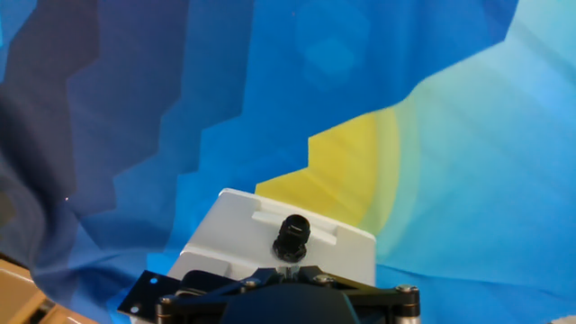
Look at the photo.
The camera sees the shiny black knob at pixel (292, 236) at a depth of 35 cm.
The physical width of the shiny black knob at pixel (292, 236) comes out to 3 cm.
